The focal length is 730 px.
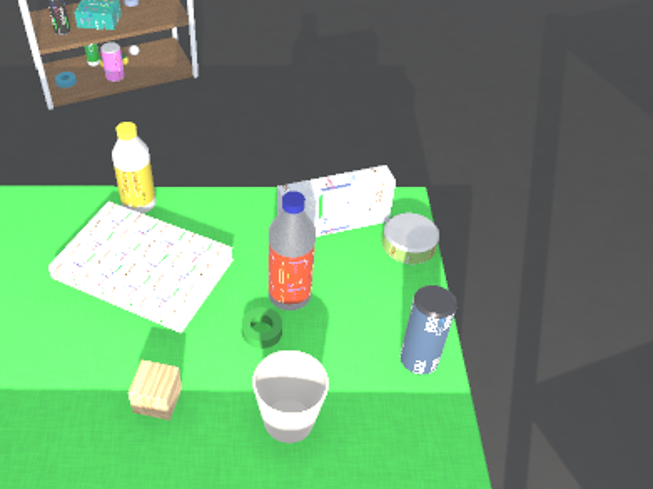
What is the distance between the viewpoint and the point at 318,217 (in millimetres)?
1137

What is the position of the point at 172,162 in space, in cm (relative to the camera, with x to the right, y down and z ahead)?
(-48.5, -25.8, 225.0)

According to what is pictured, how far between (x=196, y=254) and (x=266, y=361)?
0.27m

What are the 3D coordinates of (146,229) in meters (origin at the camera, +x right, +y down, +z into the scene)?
(-0.284, -0.024, 1.118)

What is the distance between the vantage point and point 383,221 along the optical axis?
3.925ft

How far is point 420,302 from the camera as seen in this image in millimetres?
917

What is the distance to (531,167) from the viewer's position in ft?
7.65

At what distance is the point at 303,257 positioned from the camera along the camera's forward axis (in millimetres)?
985

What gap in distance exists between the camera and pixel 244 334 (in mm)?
1009

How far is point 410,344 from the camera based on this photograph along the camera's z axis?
0.97 m

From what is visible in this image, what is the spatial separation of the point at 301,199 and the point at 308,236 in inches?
2.14

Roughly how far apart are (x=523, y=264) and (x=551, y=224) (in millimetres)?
194

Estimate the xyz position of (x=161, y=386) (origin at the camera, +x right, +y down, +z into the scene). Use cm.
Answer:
(-20.9, 18.0, 90.2)

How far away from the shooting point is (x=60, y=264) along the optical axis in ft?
3.47

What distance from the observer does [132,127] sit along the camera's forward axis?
42.69 inches
